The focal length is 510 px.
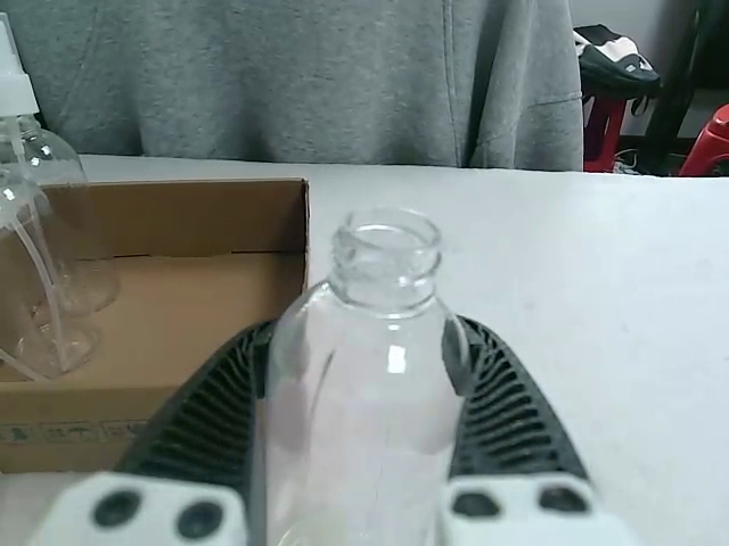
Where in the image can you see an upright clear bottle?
(369, 387)

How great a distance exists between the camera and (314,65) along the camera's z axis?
1.714 feet

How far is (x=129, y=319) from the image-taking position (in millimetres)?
355

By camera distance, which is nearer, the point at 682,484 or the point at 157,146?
the point at 682,484

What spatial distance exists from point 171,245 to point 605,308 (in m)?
0.33

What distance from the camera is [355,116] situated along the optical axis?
55.4cm

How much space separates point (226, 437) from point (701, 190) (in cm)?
61.0

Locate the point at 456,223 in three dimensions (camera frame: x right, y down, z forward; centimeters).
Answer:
(7.2, -4.6, 47.0)

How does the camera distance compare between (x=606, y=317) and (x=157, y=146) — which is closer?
(x=606, y=317)

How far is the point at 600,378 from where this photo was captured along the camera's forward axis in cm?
31.8

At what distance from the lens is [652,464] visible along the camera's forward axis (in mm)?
269

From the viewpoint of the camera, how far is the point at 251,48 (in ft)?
1.68

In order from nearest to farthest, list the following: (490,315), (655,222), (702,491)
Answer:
(702,491), (490,315), (655,222)

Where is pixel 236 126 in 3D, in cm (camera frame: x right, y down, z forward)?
(-15.5, -16.1, 56.4)

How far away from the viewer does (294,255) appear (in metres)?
0.42

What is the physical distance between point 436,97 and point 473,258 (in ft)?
0.69

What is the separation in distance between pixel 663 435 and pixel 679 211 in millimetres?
311

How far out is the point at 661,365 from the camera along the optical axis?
332 mm
